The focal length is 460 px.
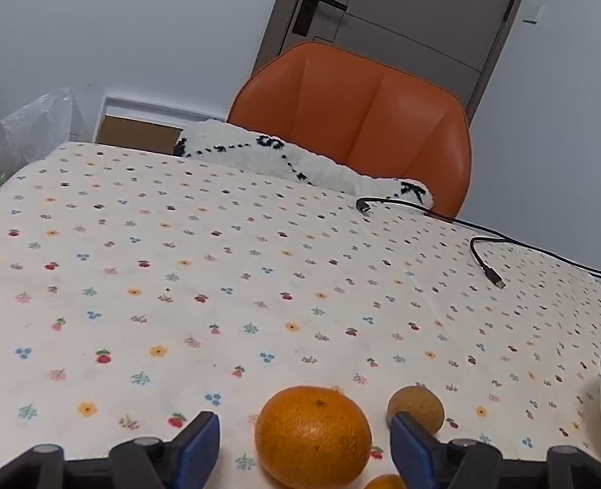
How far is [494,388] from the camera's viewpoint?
260mm

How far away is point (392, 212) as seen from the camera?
508 millimetres

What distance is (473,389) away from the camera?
0.254 meters

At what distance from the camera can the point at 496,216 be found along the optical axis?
1.531 m

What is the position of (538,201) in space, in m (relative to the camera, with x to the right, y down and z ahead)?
(0.764, -0.160, 1.345)

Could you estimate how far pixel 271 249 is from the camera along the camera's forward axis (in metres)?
0.333

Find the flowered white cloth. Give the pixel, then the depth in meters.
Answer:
(139, 269), 0.258 meters

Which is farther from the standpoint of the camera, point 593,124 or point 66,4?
point 66,4

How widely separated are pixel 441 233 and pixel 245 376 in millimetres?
358

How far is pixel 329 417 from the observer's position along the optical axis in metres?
0.152

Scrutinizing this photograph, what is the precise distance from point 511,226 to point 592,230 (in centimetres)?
35.1

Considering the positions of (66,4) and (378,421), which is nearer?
(378,421)

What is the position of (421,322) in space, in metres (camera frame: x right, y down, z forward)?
(0.084, 0.053, 0.307)

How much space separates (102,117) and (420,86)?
1088 mm

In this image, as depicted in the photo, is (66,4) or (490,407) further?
(66,4)

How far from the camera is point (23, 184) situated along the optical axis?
0.303m

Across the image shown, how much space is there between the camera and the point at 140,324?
0.704ft

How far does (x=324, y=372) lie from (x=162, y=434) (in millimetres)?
94
